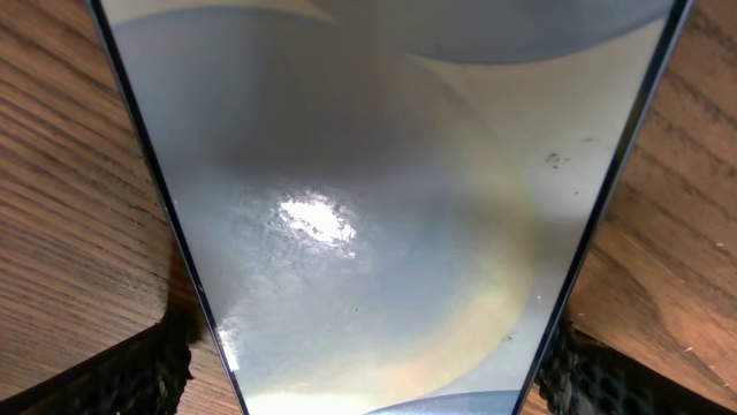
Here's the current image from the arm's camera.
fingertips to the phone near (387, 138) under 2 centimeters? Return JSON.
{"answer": false}
